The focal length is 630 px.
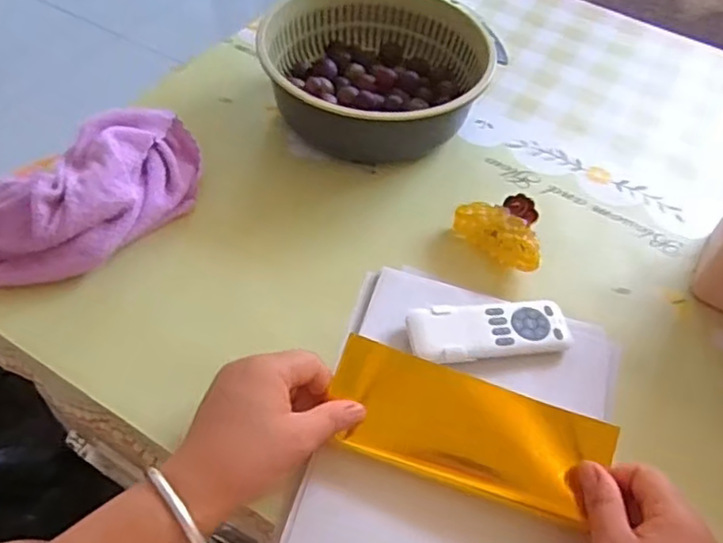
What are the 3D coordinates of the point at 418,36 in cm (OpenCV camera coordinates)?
(6.2, -25.6, 69.3)

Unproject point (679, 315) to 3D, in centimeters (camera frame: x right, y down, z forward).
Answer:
(26.7, 3.7, 52.6)

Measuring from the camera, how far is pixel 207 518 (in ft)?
1.10

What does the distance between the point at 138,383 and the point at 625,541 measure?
1.109ft

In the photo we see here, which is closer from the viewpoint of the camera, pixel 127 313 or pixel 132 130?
pixel 127 313

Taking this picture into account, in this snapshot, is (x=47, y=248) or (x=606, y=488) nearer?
(x=606, y=488)

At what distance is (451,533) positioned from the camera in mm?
406

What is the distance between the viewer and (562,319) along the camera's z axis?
1.634 feet

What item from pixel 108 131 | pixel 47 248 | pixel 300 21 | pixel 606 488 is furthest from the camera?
pixel 300 21

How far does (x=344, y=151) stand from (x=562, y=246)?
226 millimetres

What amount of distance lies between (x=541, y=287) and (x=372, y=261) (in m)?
0.15

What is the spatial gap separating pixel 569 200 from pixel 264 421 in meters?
0.39

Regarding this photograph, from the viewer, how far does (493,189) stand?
1.971 ft

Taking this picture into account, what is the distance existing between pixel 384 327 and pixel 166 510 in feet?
0.69

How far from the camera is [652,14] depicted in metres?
1.20

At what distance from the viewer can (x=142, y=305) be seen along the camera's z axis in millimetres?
491

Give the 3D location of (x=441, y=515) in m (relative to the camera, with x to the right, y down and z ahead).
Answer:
(0.053, 0.161, 0.410)

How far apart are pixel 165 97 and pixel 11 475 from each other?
471 mm

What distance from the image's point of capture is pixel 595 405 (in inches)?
18.12

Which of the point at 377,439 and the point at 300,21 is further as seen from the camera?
the point at 300,21

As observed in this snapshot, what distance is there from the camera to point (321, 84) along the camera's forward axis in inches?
25.26

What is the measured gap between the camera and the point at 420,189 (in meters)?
0.60

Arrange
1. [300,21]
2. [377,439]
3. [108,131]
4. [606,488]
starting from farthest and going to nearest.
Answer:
1. [300,21]
2. [108,131]
3. [377,439]
4. [606,488]
